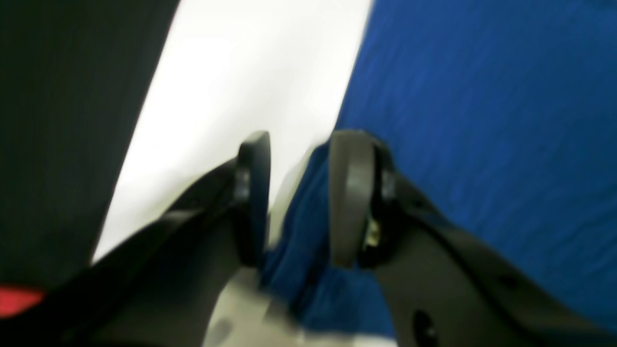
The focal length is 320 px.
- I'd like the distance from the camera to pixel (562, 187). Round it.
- roughly 22 cm
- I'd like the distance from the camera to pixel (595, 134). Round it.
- roughly 23 cm
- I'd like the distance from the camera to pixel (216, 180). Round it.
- roughly 9 cm
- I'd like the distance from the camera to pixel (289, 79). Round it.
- roughly 19 cm
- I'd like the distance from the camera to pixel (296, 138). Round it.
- roughly 19 cm
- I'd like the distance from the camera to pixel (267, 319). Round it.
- roughly 18 cm
